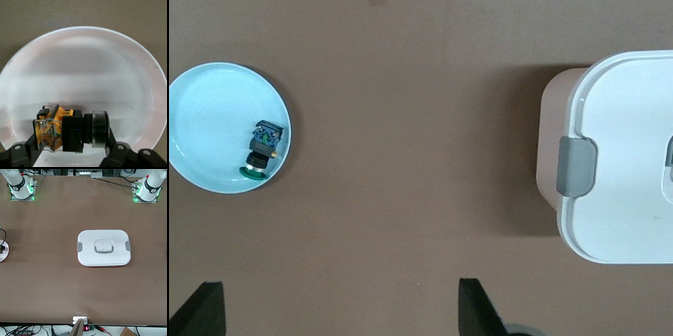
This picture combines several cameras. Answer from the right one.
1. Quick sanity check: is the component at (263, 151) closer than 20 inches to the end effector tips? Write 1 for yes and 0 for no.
1
